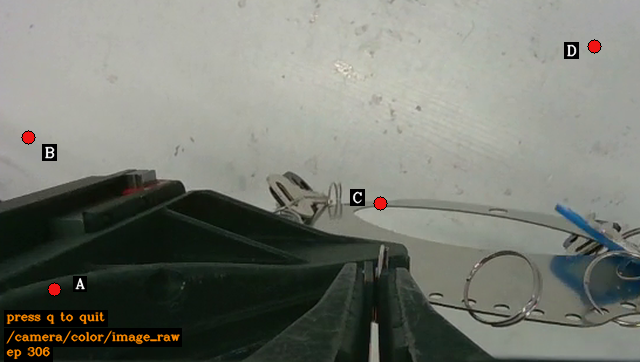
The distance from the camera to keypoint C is 39.6 cm.
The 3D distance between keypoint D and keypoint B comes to 46.8 cm.
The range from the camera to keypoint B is 46.8 cm.
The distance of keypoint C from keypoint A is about 30.5 cm.
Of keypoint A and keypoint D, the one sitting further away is keypoint D.
